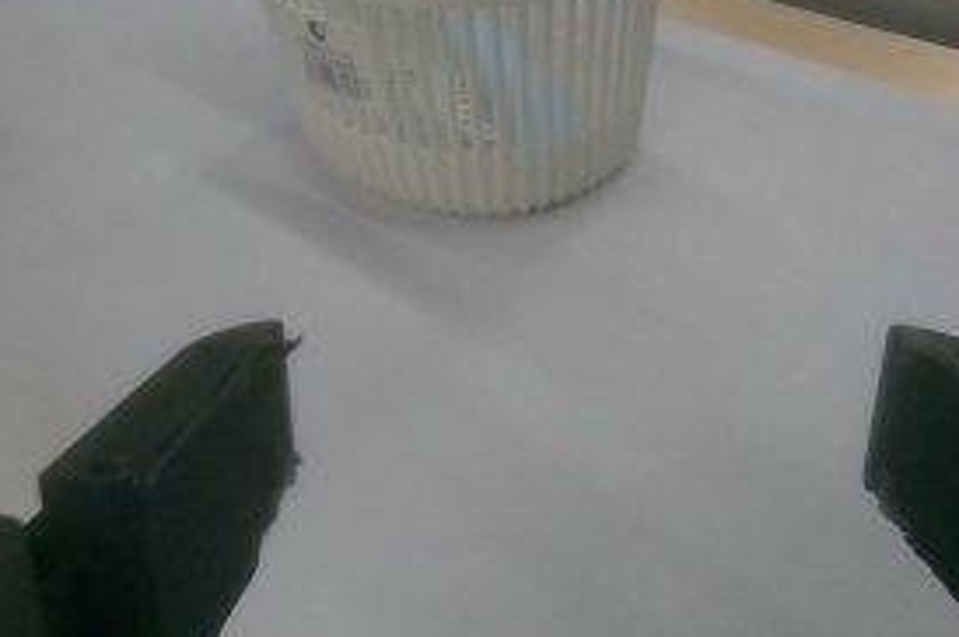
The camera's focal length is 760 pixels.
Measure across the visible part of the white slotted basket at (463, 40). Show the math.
Actual size: about 12.7 cm
Edge pixels: (285, 52), (649, 52)
Apparent size = 649 - 285 = 364 px
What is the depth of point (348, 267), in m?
0.273
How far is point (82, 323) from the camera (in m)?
0.259
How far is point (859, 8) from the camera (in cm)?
189.0
